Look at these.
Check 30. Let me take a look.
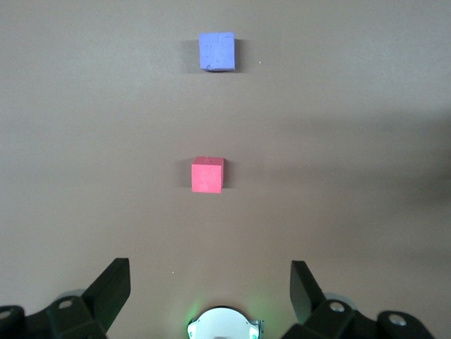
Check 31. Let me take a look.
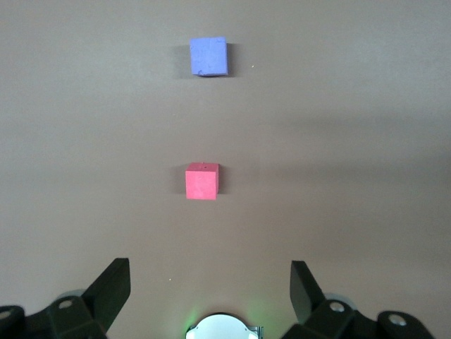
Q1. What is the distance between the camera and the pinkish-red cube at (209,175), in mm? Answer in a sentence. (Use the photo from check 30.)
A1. It's about 546 millimeters away.

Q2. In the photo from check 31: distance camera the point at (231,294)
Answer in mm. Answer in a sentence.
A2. I'd say 685 millimeters.

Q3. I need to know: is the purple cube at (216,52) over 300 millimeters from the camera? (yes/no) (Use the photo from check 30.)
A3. yes

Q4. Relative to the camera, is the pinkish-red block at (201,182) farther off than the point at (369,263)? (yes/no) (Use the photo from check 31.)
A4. no

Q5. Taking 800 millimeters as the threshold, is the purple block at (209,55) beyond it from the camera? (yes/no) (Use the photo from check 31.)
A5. no

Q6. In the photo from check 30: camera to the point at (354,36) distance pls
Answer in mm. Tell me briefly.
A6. 512 millimeters.

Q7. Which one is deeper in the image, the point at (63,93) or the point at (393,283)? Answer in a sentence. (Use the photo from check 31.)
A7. I think the point at (393,283).

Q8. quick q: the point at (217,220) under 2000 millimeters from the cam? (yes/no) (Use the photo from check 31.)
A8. yes

